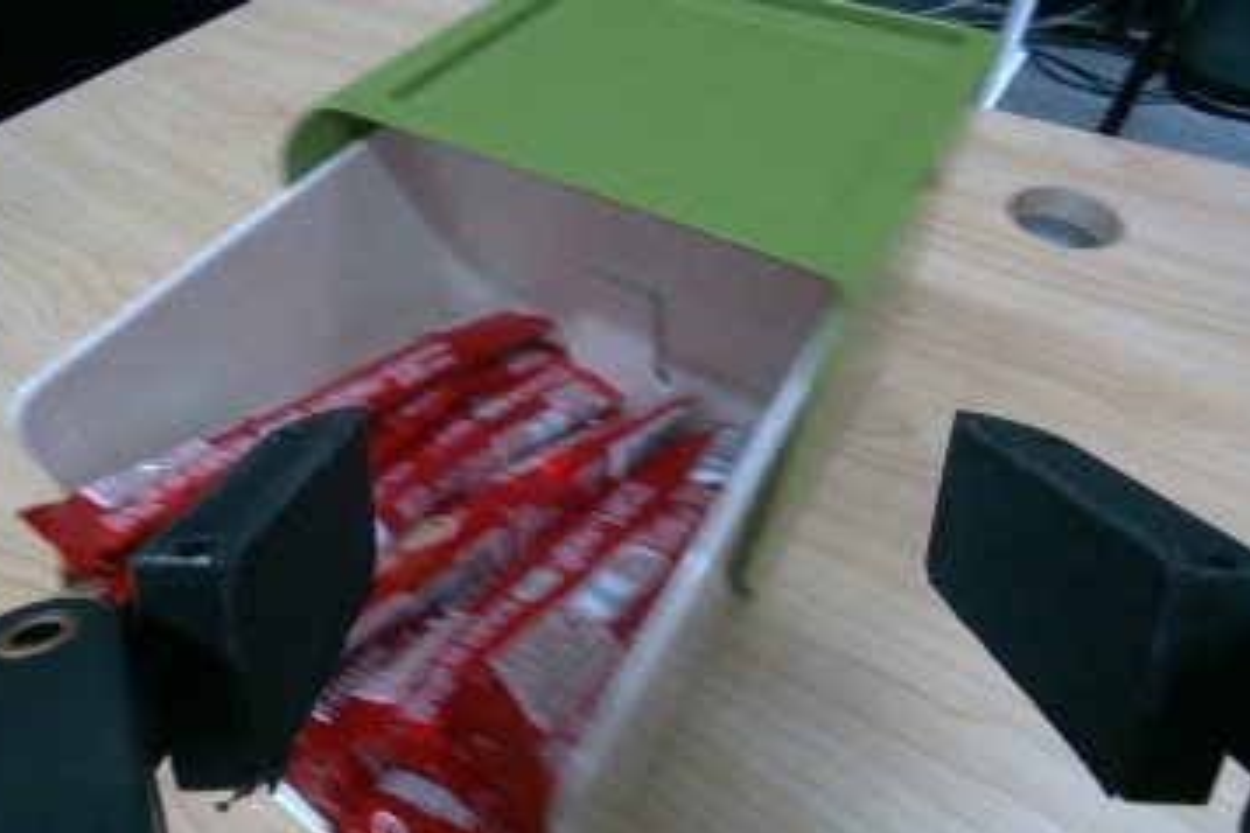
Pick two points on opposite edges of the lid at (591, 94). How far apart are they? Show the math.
Actual size ~ 13.8 cm
Edge pixels: (399, 56), (931, 163)
Size in pixels = sqrt((931 - 399)**2 + (163 - 56)**2) = 543 px
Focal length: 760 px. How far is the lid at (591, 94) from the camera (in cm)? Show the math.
Depth = focal length * actual size / size in pixels = 760 * 13.8 / 543 = 19.3 cm
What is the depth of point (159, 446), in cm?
18.1
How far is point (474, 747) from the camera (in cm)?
13.3
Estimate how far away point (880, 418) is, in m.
0.284
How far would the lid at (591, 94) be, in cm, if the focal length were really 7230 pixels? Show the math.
Depth = focal length * actual size / size in pixels = 7230 * 13.8 / 543 = 183.7 cm
